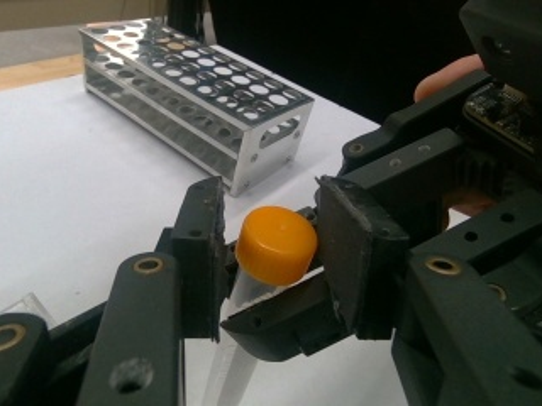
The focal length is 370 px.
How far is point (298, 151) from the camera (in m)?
0.414
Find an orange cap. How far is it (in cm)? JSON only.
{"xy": [276, 239], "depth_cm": 9.2}
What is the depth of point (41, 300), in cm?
23.5
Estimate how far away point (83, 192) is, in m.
0.314
